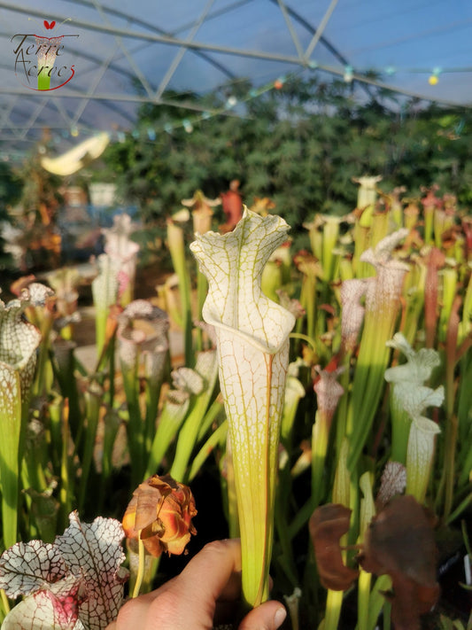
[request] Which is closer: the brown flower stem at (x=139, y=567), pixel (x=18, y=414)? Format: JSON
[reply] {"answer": "brown flower stem at (x=139, y=567)"}
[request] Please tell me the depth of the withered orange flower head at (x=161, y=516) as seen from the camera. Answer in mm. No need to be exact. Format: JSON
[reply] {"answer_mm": 333}
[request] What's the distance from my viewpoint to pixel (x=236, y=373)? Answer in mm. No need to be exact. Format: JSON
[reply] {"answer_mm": 362}
